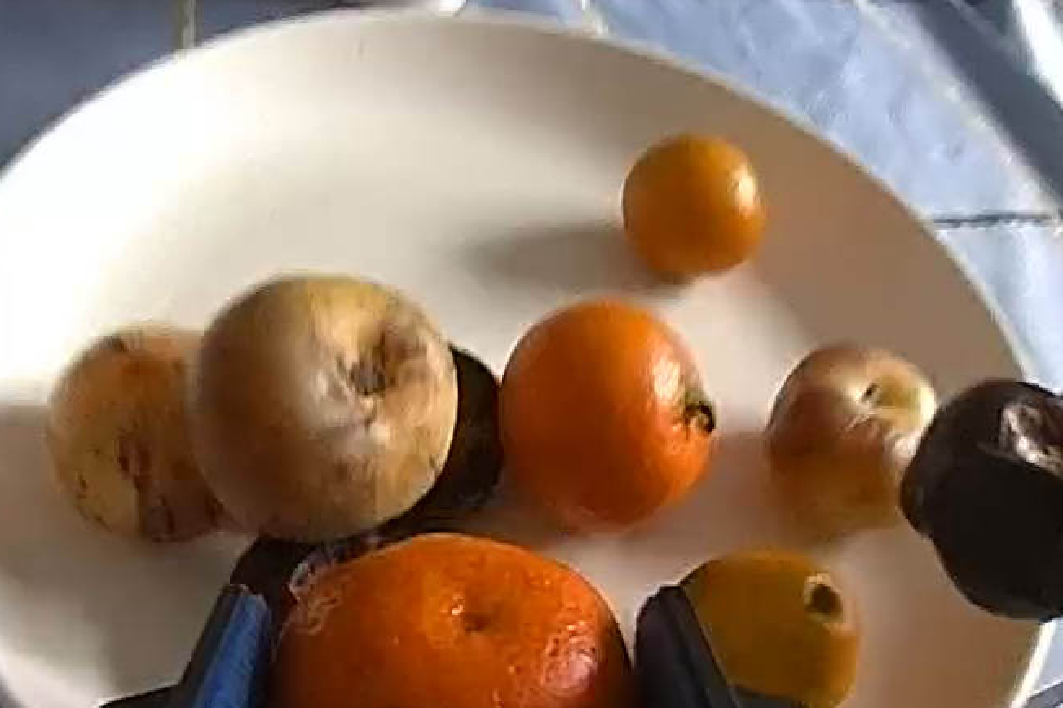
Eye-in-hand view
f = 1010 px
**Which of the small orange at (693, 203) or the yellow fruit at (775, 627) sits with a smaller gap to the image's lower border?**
the yellow fruit

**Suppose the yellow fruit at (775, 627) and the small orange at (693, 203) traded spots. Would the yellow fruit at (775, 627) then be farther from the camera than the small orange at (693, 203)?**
yes

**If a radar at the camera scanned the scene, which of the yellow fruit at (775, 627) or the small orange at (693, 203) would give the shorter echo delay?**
the yellow fruit

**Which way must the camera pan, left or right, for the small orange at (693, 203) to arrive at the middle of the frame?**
right

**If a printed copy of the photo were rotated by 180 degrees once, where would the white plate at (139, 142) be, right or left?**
right

